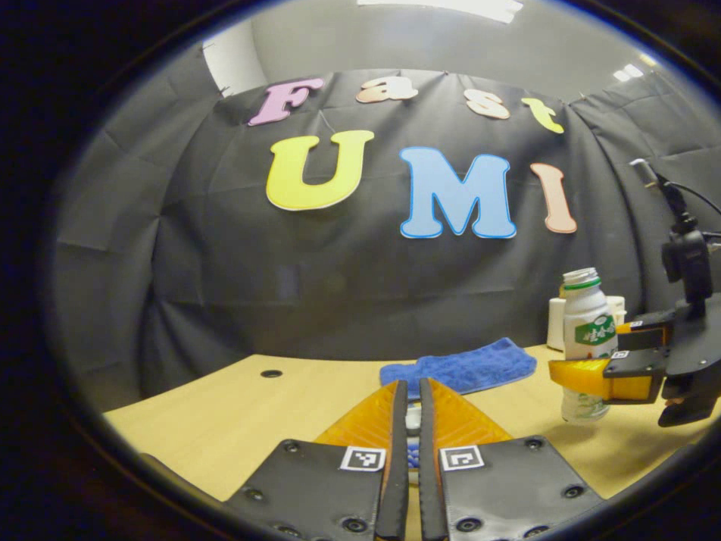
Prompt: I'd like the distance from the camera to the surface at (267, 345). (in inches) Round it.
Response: 27 inches

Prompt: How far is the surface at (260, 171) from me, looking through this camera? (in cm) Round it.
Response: 67 centimeters

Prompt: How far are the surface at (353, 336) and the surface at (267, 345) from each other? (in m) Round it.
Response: 0.28 meters

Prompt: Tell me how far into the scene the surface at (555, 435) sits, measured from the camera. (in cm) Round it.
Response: 17 centimeters

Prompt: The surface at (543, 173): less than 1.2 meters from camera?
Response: yes

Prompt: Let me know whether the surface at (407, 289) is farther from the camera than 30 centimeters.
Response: yes

